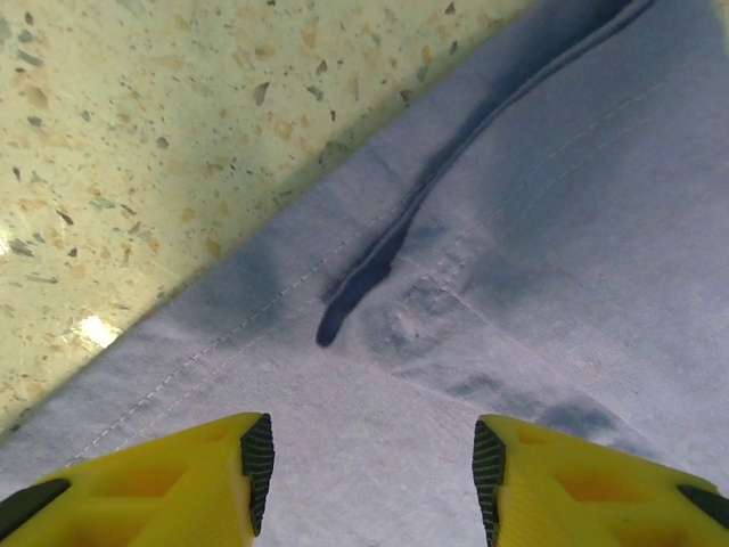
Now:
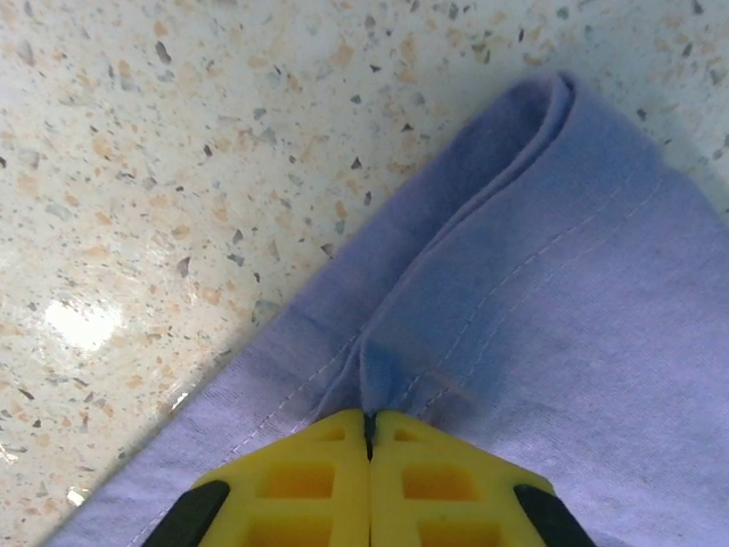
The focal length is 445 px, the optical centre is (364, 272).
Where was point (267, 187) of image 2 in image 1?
[361, 17]
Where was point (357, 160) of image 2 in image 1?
[451, 4]
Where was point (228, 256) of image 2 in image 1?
[308, 88]
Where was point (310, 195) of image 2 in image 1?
[401, 34]
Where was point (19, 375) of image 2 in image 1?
[60, 195]
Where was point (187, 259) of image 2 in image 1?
[265, 84]
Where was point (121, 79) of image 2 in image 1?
out of view
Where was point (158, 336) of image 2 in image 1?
[220, 168]
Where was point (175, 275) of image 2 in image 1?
[250, 101]
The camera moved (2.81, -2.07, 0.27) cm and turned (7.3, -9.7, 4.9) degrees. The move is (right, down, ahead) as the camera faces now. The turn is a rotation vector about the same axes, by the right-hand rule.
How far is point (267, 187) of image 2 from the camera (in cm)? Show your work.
Match in image 1: (361, 17)
Lens distortion: small
Without the rotation = (361, 17) rotated by (-7.3, 9.7, -4.9) degrees = (416, 84)
Disparity in x = 416 − 267 = 149 px
Pixels from centre = 416 − 364 = 52 px
Depth = (focal length × move right − pixels from centre × move ahead) / disparity = (445 × 2.81 − 52 × 0.27) / 149 = (1250.45 − 14.04) / 149 = 1236.41 / 149 = 8.3 cm
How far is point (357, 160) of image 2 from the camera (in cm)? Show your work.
Match in image 1: (451, 4)
Lens distortion: small
Without the rotation = (451, 4) rotated by (-7.3, 9.7, -4.9) degrees = (503, 57)
Disparity in x = 503 − 357 = 146 px
Pixels from centre = 503 − 364 = 139 px
Depth = (focal length × move right − pixels from centre × move ahead) / disparity = (445 × 2.81 − 139 × 0.27) / 146 = (1250.45 − 37.53) / 146 = 1212.92 / 146 = 8.3 cm
